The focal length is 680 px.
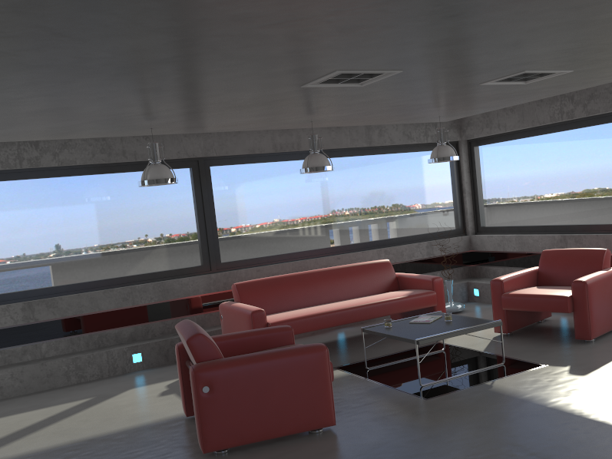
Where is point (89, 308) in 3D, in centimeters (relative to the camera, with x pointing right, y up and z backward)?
(-254, -93, -808)

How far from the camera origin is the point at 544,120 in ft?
29.7

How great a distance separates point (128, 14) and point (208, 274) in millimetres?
5974

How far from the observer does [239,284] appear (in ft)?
26.7

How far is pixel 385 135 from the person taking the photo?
9971 millimetres

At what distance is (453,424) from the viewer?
16.4 feet

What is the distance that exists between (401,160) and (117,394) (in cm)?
544

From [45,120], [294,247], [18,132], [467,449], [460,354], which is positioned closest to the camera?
[467,449]

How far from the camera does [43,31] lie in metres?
3.14

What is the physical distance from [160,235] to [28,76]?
4.71 metres

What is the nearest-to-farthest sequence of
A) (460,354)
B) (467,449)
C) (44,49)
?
(44,49) → (467,449) → (460,354)

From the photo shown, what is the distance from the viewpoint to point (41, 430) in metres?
6.02

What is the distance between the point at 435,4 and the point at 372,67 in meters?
1.48

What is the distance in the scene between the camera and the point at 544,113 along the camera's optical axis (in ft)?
29.7

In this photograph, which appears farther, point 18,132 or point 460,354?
point 460,354

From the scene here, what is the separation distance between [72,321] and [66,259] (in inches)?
29.0

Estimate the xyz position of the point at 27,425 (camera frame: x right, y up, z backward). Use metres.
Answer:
(-2.53, -1.79, -6.24)

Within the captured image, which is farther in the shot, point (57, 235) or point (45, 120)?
point (57, 235)

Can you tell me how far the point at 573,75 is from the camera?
20.1 ft

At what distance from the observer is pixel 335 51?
4157 millimetres

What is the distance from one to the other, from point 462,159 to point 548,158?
1.59m

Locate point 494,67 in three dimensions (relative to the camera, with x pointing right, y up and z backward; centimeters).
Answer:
(147, 126, -529)

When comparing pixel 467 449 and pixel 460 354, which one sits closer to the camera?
pixel 467 449
